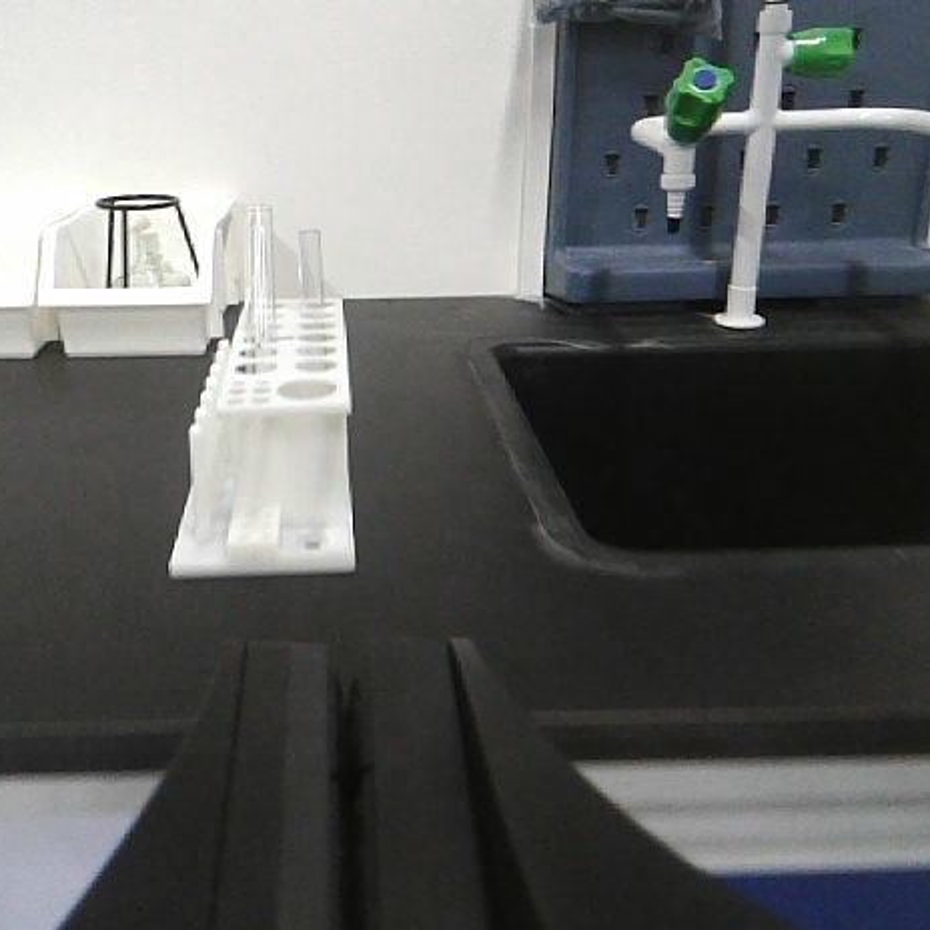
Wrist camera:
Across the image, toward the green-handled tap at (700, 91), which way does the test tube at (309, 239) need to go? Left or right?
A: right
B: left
A: right

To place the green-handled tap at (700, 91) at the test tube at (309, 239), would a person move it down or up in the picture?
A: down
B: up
A: down

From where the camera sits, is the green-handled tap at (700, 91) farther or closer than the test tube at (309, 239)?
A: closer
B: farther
A: closer

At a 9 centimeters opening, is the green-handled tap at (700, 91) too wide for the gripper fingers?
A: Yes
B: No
B: No

